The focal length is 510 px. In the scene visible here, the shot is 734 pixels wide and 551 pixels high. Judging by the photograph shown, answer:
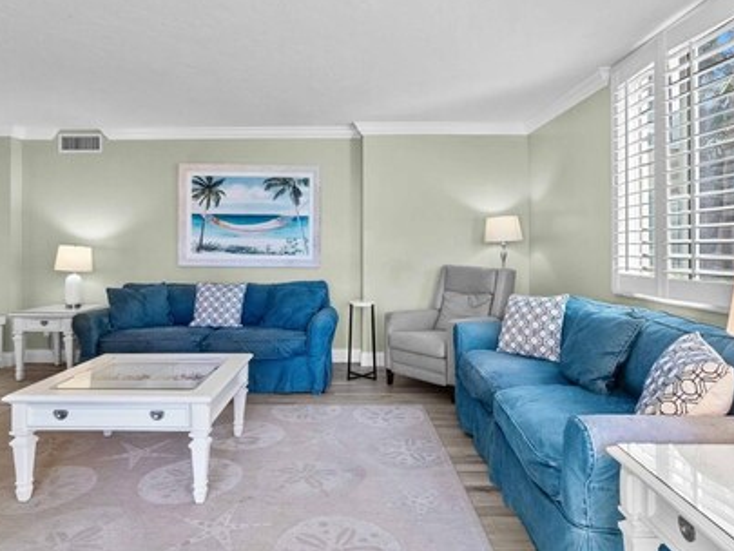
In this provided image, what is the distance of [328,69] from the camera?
3424mm

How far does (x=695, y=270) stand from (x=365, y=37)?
215 centimetres

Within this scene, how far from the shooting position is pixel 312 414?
373 cm

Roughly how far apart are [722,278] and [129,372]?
3156 mm

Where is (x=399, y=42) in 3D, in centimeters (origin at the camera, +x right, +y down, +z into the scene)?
(19, -139, 294)

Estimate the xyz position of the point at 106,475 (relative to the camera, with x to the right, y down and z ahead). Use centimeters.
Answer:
(-138, 105, 275)

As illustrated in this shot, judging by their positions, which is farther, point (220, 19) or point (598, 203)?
point (598, 203)

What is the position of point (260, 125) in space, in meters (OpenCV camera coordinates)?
(-1.09, -1.53, 5.06)

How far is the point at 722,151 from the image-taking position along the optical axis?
91.7 inches

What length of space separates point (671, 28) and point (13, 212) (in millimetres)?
5846

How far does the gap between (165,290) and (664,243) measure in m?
4.11

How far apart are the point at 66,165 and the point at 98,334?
2.12m

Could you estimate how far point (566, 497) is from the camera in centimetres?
174

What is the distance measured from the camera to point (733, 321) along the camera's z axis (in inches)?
55.9

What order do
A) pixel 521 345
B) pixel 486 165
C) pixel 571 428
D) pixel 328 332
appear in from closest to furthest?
pixel 571 428, pixel 521 345, pixel 328 332, pixel 486 165

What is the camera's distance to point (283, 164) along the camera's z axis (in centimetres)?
518

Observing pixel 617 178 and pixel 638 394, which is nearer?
pixel 638 394

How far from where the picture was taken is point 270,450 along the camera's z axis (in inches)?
121

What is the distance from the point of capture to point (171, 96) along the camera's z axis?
4062 mm

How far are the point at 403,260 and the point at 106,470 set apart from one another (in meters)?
3.13

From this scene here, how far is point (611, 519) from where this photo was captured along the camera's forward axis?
5.54ft

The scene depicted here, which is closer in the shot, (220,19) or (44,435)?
(220,19)

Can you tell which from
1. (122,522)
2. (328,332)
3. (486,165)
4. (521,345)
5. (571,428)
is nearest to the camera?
(571,428)
